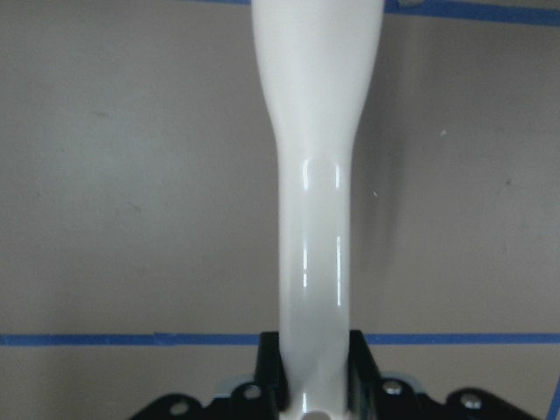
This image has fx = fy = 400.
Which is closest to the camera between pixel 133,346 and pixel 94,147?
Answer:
pixel 94,147
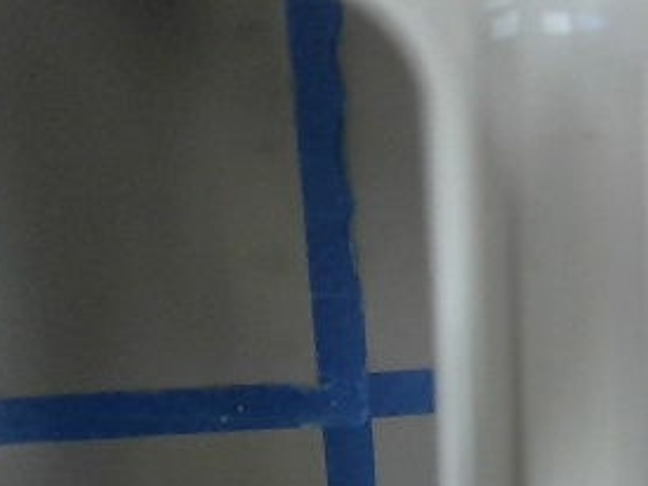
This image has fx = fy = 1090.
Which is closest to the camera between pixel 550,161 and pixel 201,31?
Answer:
pixel 550,161
